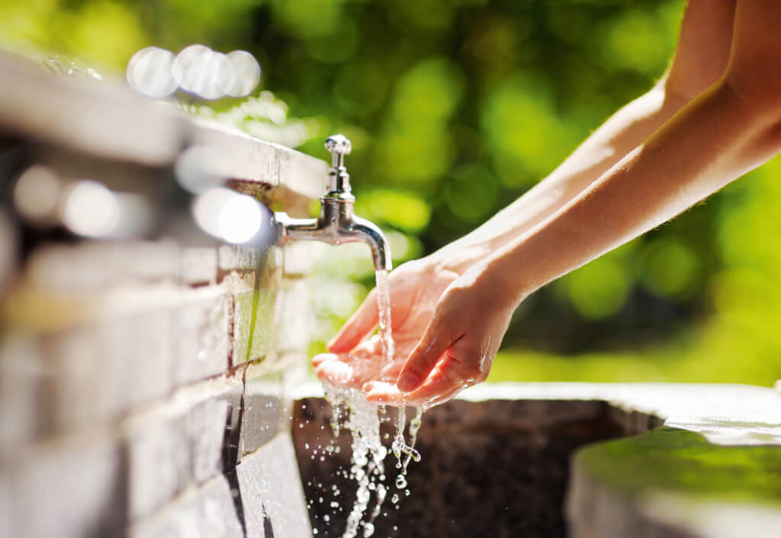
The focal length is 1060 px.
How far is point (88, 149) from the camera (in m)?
0.585
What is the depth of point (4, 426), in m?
0.544
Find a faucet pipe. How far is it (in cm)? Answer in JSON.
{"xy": [336, 214], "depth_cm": 83.8}
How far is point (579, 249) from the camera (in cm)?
73.8
